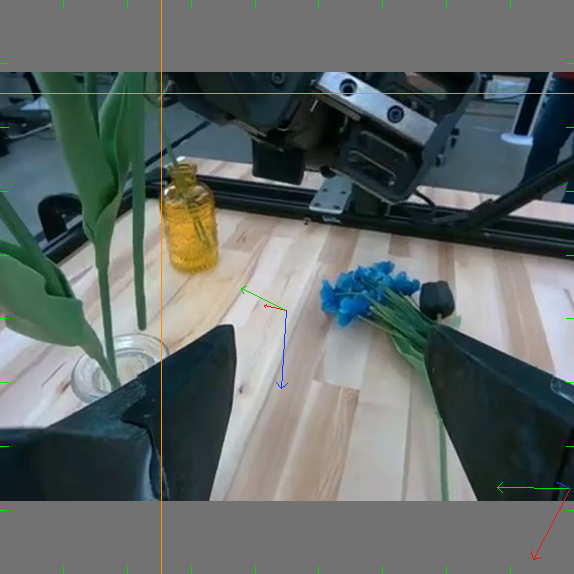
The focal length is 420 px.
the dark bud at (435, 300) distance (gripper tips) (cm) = 34.4
